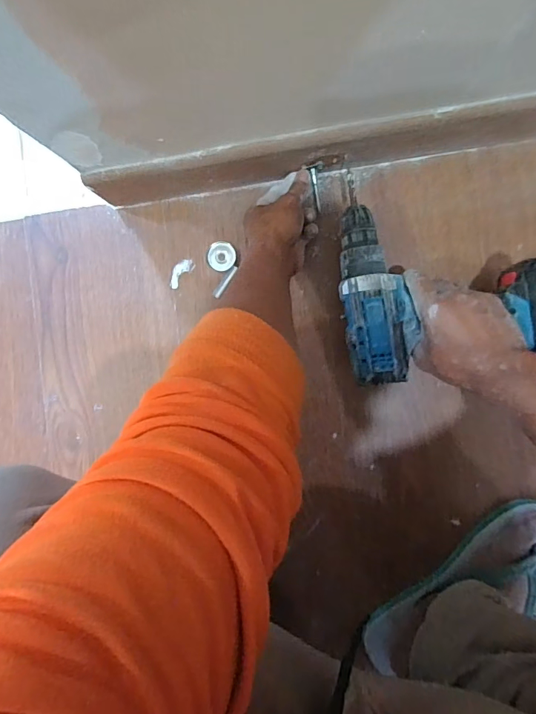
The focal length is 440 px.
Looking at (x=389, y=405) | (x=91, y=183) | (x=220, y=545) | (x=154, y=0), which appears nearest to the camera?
(x=220, y=545)

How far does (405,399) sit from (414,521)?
0.500 feet

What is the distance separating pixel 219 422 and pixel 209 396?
23mm

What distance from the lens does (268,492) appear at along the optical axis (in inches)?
9.39

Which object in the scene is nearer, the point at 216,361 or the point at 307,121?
the point at 216,361

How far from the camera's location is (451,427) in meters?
0.574

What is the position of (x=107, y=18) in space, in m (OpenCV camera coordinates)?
(-0.103, -0.218, 0.261)

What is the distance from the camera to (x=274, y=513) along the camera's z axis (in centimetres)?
23.8

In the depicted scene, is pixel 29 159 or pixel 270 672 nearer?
pixel 270 672

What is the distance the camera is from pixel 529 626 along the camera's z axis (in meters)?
0.438

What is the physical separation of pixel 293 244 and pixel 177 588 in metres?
0.368

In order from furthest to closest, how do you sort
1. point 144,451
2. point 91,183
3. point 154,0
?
point 91,183, point 154,0, point 144,451

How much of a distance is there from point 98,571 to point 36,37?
301mm

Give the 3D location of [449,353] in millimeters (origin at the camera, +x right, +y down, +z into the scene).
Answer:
(170, -6, 432)

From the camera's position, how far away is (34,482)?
247 mm

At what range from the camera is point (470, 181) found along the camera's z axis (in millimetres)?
546

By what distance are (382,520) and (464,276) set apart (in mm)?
321

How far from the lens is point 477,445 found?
0.573 meters

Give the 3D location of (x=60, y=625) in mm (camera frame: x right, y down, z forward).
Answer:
(-67, 85, 147)

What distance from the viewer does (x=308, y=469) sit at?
582mm

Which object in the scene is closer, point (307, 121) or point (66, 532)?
point (66, 532)

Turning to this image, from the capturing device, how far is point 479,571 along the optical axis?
1.764ft

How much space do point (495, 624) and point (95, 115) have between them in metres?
0.593
